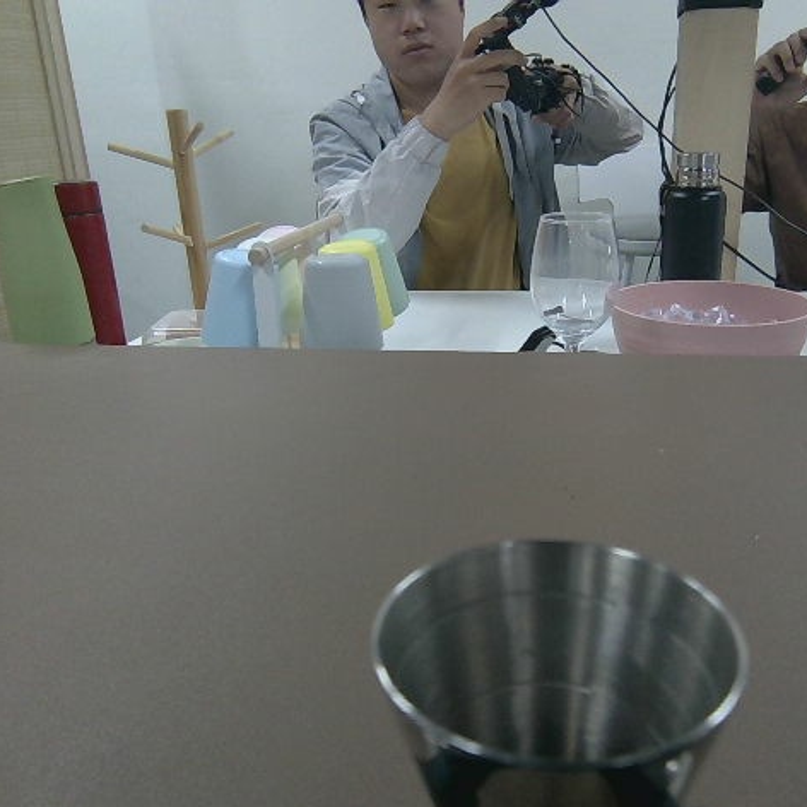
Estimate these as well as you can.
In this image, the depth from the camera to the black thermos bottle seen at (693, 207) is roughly 91.2 cm.
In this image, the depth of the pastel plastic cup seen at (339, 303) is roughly 69.3 cm.
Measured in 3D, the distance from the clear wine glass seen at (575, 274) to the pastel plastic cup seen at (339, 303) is 20.5 cm.
